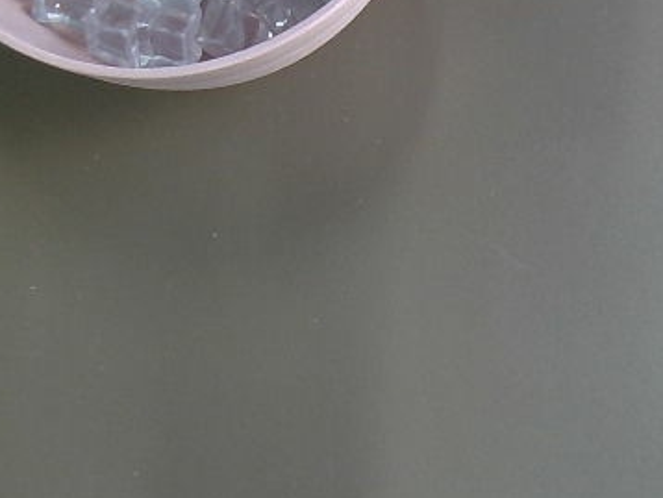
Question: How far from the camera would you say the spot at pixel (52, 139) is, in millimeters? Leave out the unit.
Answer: 395

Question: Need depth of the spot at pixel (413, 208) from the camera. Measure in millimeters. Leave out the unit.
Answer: 370

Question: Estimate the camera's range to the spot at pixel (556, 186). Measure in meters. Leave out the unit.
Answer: 0.364

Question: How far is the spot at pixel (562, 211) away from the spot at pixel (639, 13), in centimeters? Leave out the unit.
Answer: 9.2

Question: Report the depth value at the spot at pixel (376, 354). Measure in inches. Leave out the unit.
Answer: 14.4

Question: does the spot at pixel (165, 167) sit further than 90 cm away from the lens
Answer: no

